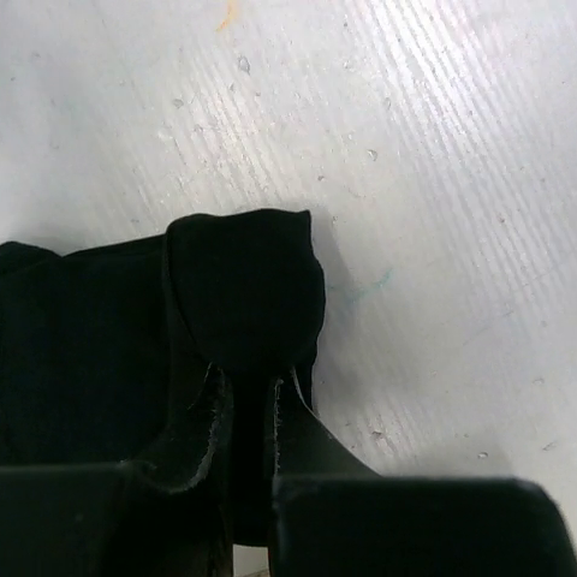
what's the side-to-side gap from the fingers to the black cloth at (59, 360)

Looks like 0.071 meters to the left.

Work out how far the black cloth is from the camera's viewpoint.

Estimated at 0.162 meters.

